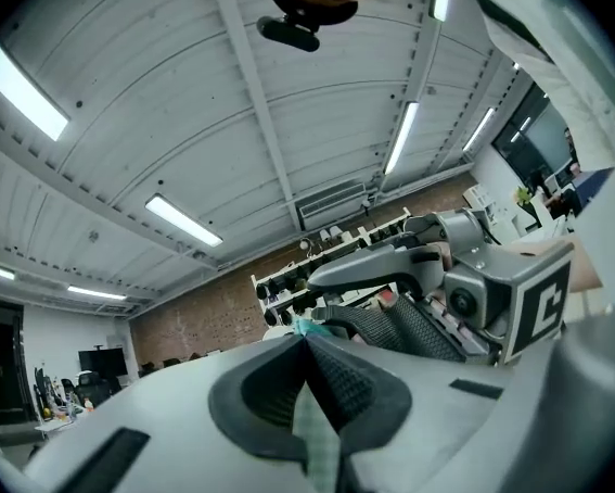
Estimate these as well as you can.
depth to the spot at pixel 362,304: 222 cm
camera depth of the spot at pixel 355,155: 240 cm
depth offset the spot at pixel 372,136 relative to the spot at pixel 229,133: 77 cm
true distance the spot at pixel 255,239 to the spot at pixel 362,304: 241 cm
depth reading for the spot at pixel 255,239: 335 cm
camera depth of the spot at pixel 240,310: 293 cm
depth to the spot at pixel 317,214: 293 cm
